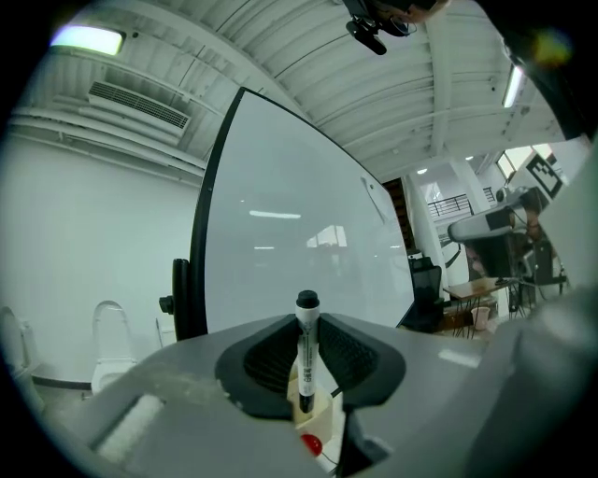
Which is closer to where the photo was taken from, the white marker or the spot at [252, 209]? Tell me briefly. Answer: the white marker
